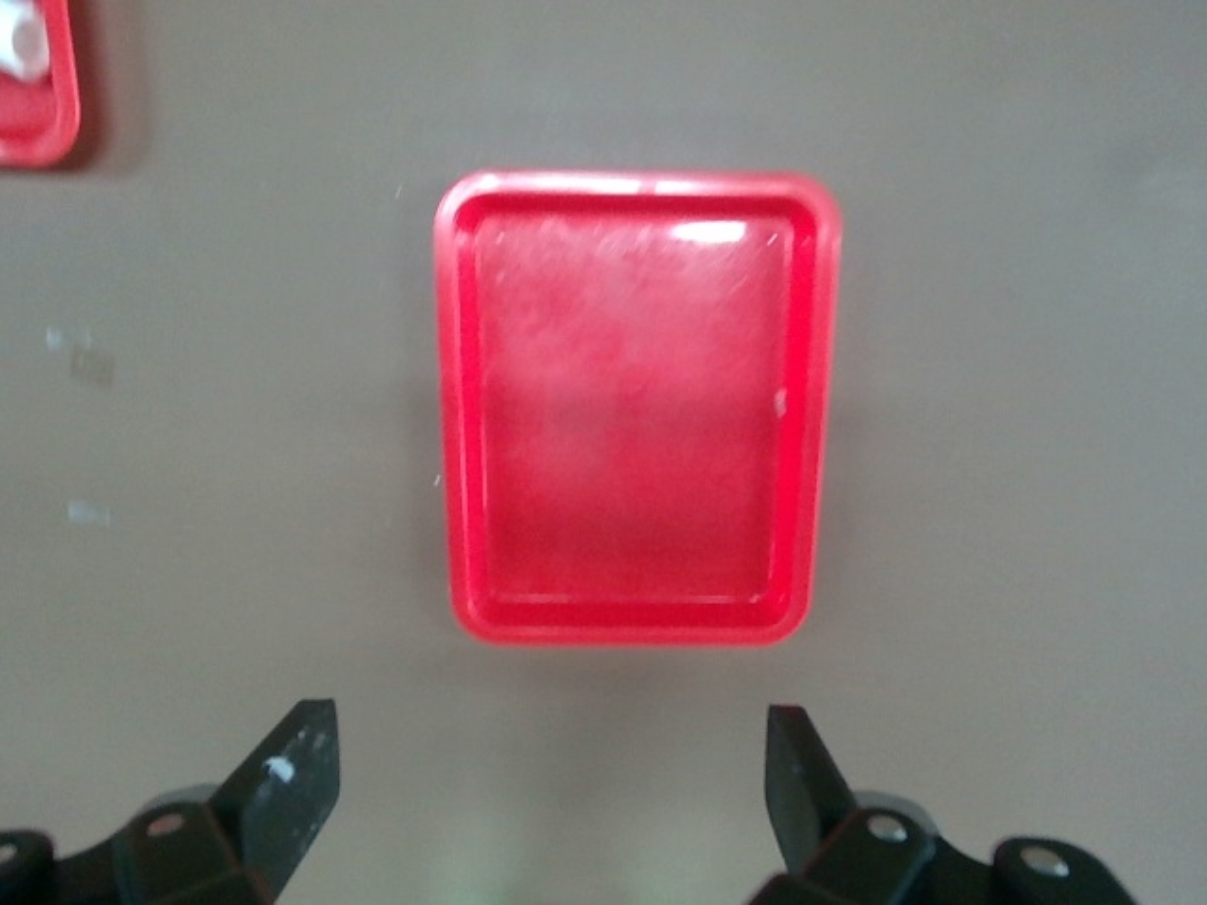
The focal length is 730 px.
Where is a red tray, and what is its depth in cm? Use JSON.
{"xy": [634, 319], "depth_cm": 52.0}
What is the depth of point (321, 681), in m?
0.589
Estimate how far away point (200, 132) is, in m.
0.490
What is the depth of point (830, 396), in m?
0.534
